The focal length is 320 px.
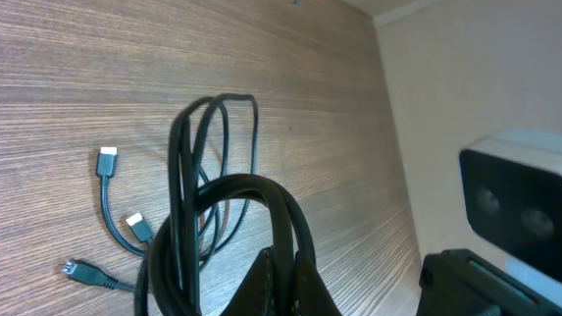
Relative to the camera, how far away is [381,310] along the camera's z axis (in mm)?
636

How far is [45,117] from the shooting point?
0.264 meters

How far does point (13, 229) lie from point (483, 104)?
2.693ft

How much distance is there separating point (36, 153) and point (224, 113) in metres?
0.201

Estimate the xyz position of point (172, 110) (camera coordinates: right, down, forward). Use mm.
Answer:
(-120, -53, 353)

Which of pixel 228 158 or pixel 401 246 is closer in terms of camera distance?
pixel 228 158

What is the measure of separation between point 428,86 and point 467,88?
8.7 cm

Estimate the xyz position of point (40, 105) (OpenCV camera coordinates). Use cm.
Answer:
(-19.9, -4.3, 26.3)

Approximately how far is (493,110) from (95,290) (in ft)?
2.582

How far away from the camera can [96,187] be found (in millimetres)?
285

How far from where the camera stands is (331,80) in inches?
24.35

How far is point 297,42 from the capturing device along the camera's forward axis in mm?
554

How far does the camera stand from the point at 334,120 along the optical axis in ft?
1.989

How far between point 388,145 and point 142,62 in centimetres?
61.1

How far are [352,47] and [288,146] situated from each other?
350 millimetres

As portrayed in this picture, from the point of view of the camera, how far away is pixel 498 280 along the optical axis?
0.130 meters

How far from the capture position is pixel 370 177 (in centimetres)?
68.4

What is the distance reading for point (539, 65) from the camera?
629mm

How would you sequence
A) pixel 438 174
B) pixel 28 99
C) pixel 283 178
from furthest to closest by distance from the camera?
pixel 438 174 → pixel 283 178 → pixel 28 99

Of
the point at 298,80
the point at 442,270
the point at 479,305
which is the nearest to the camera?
the point at 479,305

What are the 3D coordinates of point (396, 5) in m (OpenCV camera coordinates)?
(0.288, -0.379, 0.775)

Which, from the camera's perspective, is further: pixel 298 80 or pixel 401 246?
pixel 401 246

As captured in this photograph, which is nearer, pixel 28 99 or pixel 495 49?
pixel 28 99
